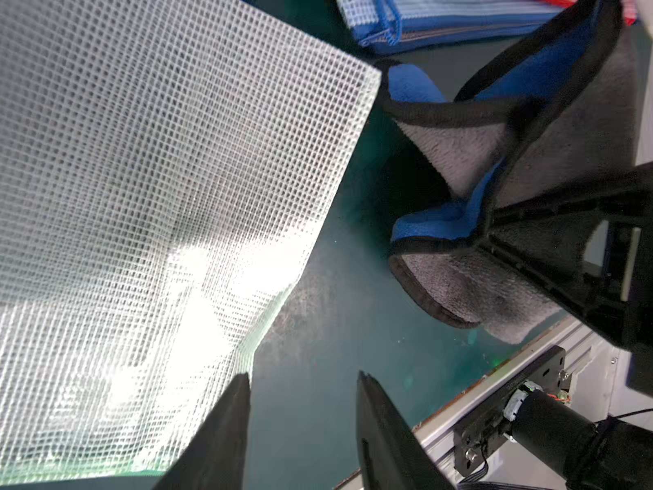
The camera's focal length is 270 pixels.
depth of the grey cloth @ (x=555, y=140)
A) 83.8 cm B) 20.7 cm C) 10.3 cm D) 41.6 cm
C)
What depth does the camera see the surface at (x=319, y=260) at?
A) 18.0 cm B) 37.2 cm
A)
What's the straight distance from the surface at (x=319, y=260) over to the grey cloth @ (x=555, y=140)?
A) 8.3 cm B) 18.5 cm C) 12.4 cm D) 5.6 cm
C)
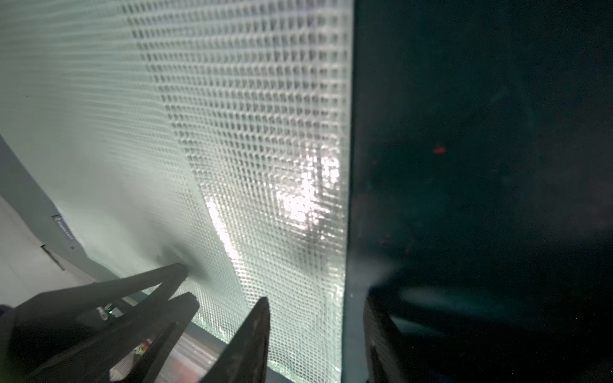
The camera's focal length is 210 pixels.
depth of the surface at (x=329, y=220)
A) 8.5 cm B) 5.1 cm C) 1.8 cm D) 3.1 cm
A)
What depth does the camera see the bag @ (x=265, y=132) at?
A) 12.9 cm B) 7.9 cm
B)
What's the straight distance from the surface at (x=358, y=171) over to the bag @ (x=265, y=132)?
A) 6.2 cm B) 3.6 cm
B)
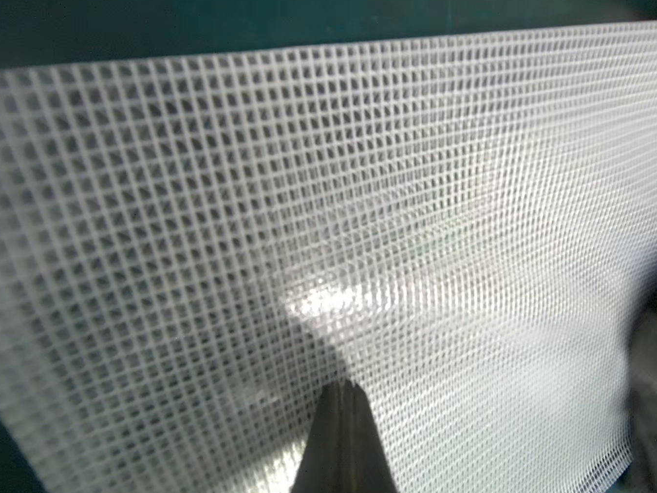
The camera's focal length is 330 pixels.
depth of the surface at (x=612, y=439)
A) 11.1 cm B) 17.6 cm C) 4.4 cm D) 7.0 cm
B)
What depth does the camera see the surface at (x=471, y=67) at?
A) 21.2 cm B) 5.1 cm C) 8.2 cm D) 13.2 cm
C)
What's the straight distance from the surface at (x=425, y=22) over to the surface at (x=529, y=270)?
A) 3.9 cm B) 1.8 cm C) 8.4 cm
C)
